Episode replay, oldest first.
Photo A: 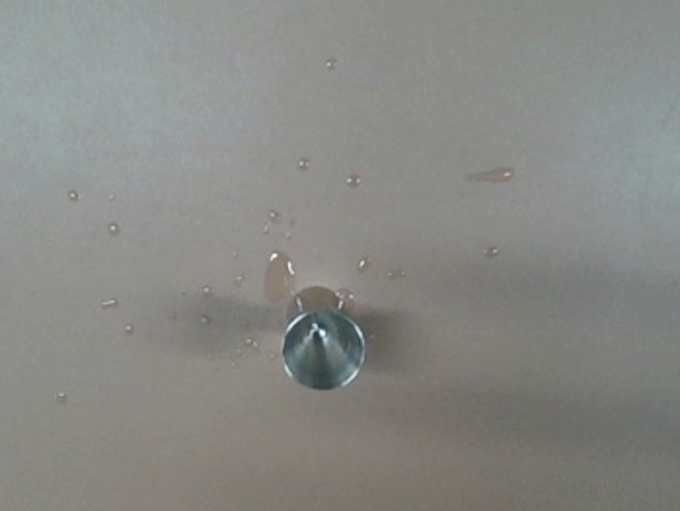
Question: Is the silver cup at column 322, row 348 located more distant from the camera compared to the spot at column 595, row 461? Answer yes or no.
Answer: no

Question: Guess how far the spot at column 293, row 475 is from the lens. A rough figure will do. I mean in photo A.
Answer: around 560 millimetres

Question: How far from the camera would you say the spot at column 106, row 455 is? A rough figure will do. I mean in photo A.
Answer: around 549 millimetres

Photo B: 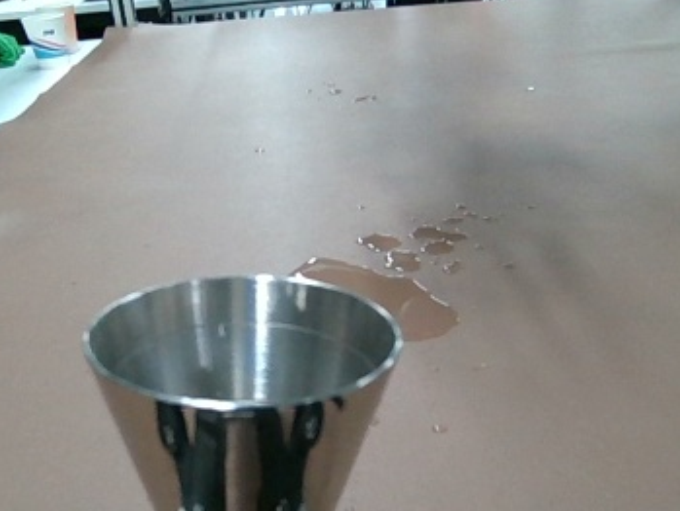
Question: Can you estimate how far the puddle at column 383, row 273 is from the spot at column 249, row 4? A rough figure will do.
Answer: around 1795 millimetres

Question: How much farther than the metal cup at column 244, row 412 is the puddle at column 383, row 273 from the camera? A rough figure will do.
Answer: around 450 millimetres

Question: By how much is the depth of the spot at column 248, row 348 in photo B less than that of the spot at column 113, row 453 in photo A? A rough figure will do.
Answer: 415 millimetres

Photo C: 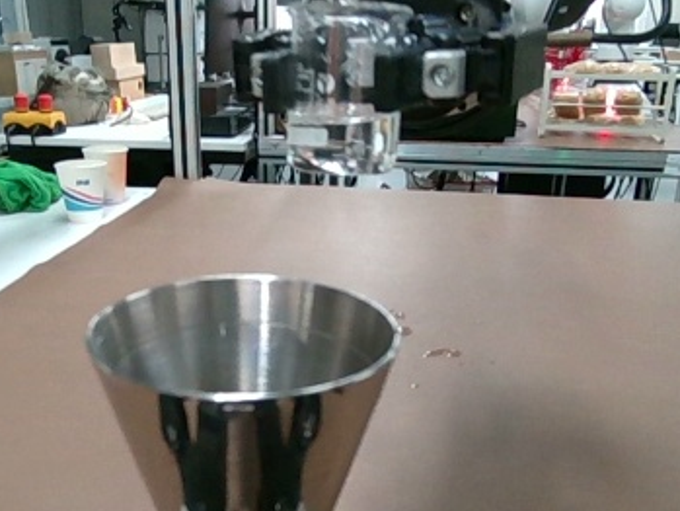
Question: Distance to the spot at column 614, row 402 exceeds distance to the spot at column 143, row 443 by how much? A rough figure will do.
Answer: around 479 millimetres

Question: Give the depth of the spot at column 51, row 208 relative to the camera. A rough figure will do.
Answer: around 1209 millimetres

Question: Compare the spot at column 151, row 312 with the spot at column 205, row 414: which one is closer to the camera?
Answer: the spot at column 205, row 414

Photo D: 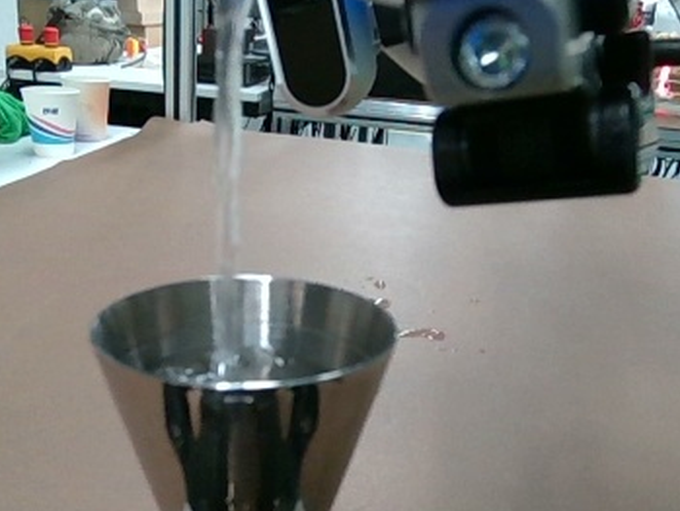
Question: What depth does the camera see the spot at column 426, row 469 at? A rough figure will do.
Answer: around 369 millimetres

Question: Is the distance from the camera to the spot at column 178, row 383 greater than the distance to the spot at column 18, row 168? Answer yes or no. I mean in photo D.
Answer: no

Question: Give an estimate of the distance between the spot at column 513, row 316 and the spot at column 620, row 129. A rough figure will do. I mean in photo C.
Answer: around 1462 millimetres

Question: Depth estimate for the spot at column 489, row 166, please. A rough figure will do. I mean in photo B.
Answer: around 738 millimetres

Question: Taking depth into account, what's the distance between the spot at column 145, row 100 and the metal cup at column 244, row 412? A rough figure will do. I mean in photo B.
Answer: around 1024 millimetres

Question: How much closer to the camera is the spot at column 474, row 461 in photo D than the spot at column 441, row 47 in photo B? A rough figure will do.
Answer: 849 millimetres

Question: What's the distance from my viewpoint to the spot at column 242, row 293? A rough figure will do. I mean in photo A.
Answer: around 543 millimetres

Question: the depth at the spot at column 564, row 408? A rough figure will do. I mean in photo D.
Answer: around 443 millimetres

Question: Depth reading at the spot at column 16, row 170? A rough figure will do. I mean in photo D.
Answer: around 918 millimetres

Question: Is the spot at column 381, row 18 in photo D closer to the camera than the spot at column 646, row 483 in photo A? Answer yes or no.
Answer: yes

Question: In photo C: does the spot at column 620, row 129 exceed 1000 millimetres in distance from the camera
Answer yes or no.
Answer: yes

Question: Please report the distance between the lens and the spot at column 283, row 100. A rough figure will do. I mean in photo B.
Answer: around 1009 millimetres

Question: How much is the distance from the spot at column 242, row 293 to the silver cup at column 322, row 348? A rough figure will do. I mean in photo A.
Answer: around 127 millimetres

